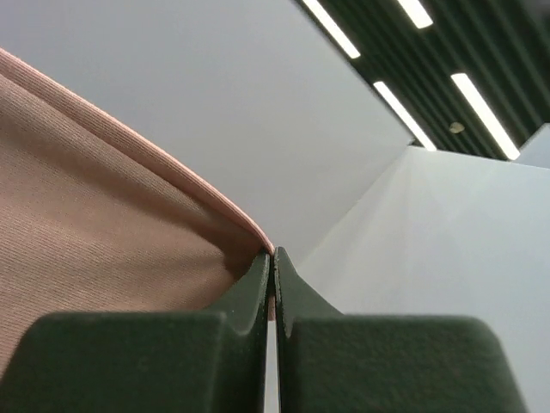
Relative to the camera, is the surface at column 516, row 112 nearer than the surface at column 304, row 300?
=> No.
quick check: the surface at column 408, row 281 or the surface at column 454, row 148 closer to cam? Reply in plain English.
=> the surface at column 408, row 281
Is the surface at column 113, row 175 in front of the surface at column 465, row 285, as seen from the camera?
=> Yes.
